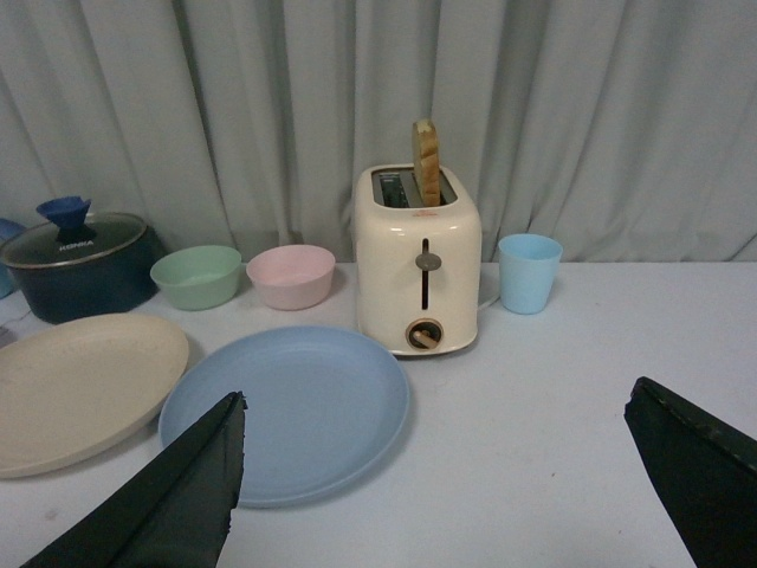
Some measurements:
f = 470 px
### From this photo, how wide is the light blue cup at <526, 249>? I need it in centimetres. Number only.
6.4

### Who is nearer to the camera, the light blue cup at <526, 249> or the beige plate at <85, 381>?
beige plate

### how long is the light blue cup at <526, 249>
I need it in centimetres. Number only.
10.5

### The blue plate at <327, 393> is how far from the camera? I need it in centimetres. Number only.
47.3

